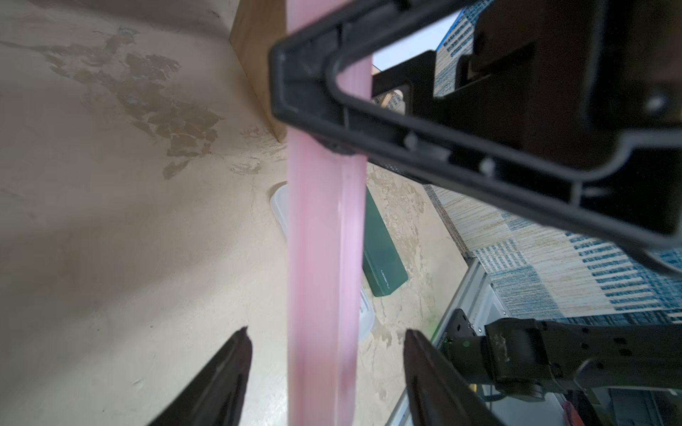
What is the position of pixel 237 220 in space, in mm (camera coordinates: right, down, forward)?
(-111, 15, 287)

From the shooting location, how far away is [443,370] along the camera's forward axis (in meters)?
0.073

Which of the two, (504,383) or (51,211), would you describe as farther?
(504,383)

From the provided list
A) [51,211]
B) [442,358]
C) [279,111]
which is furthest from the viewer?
[51,211]

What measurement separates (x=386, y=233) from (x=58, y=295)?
38.6 cm

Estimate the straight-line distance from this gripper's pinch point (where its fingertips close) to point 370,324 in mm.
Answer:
272

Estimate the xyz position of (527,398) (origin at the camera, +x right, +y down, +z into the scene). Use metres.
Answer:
(0.260, 0.236, 0.313)

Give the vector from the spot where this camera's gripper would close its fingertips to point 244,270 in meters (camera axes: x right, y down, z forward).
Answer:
(-0.096, 0.016, 0.173)

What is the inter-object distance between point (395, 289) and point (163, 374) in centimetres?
29.7

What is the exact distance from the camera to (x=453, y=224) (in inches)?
25.54

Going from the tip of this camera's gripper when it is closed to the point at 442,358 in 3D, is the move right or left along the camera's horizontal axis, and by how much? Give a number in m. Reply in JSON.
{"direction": "right", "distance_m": 0.037}

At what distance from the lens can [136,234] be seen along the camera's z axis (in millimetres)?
224

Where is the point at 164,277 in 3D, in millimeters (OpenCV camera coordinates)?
(-155, 62, 224)

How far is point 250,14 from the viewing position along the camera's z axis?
35.6 cm

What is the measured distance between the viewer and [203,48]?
0.366 m

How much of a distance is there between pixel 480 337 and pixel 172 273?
1.438 ft

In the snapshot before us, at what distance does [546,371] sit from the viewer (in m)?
0.293

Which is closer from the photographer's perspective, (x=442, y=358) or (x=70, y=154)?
(x=442, y=358)

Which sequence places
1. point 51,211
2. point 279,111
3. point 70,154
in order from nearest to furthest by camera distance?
point 279,111, point 51,211, point 70,154

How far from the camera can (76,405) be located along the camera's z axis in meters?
0.166

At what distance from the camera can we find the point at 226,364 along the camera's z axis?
76 millimetres

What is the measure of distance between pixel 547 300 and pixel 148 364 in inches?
29.76

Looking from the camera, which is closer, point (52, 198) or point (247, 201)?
point (52, 198)

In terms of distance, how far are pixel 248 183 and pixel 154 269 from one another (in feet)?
0.454

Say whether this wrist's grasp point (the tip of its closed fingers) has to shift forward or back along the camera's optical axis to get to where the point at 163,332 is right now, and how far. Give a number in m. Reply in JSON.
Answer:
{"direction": "forward", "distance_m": 0.113}

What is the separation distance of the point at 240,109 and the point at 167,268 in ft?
0.764

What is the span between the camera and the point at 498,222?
57.9cm
